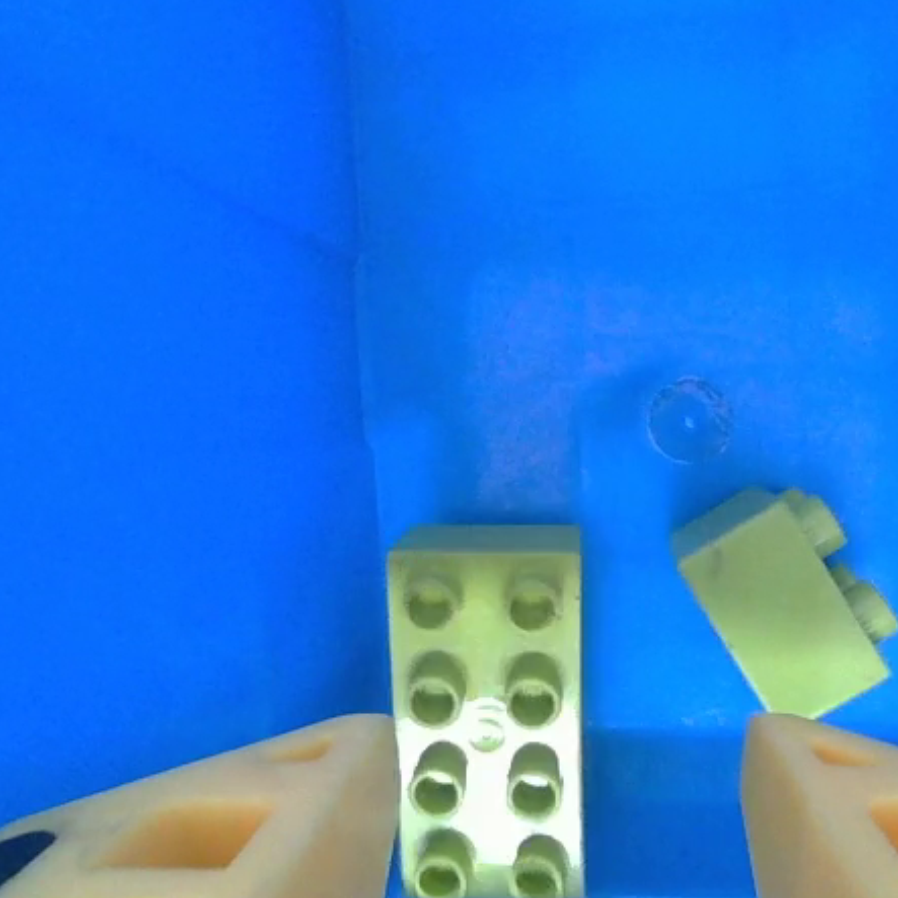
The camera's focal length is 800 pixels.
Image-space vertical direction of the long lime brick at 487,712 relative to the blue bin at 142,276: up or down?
down
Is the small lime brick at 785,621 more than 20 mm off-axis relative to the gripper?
yes
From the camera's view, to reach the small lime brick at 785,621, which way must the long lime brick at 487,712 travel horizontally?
right
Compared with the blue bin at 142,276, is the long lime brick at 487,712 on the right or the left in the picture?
right
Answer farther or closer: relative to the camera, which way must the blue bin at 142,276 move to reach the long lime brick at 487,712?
farther
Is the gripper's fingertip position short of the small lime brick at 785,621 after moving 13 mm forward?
yes
